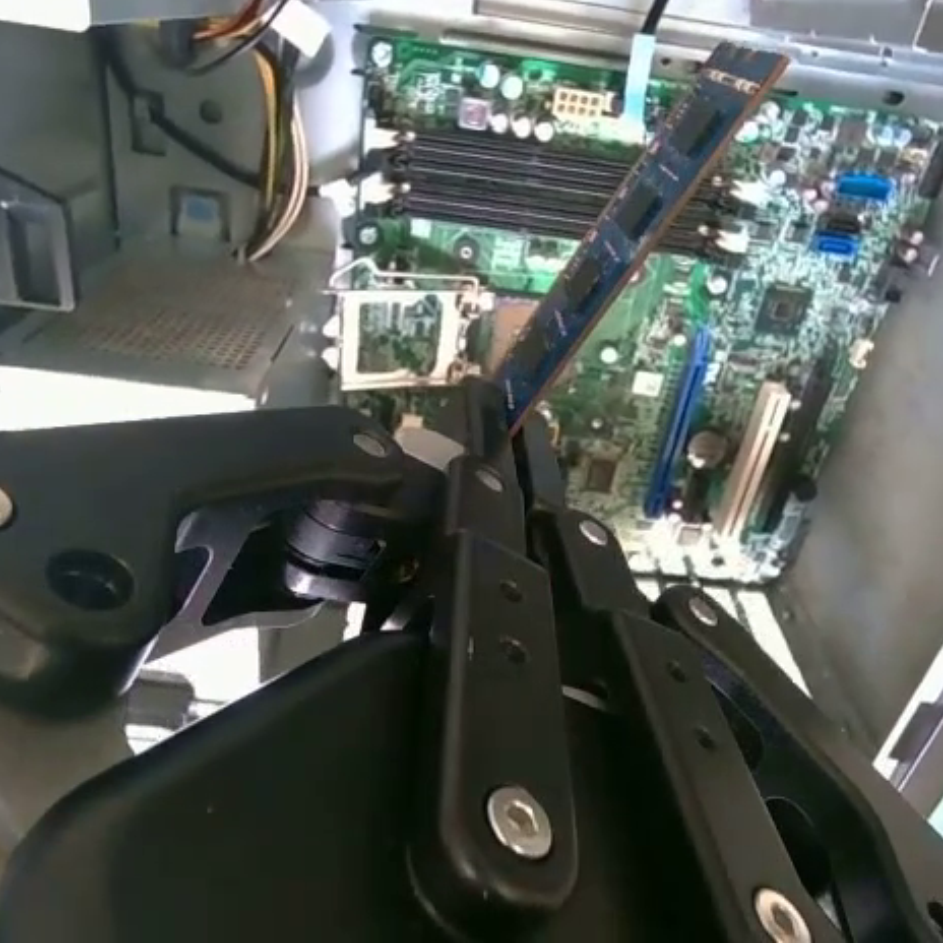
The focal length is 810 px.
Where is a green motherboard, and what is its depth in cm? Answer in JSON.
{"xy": [795, 316], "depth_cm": 36.8}
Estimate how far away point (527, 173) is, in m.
0.33
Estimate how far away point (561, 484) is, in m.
0.13
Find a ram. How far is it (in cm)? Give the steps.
Pixel: (631, 222)
Edge pixels: (506, 395), (755, 52)
Size in pixels = √((755 − 506)² + (395 − 52)²) = 424 px
Actual size ≈ 7.0 cm
Distance = focal length × actual size / size in pixels = 810 × 7.0 / 424 = 13.4 cm
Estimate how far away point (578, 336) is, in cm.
14.0
